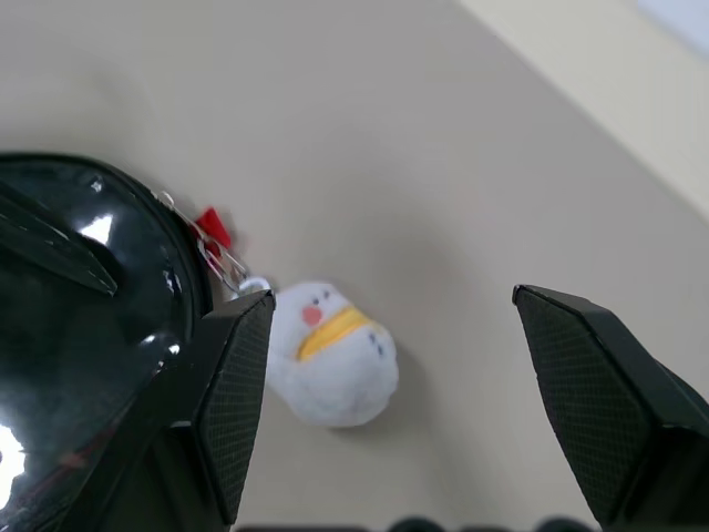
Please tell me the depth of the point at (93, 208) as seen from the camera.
19.7 centimeters
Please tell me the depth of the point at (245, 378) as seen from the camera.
7.8 centimeters
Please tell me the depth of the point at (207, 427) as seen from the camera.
6.1 centimeters
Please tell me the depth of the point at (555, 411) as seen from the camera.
8.6 centimeters
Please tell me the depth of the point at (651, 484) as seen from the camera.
6.2 centimeters
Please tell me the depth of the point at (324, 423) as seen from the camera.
16.7 centimeters
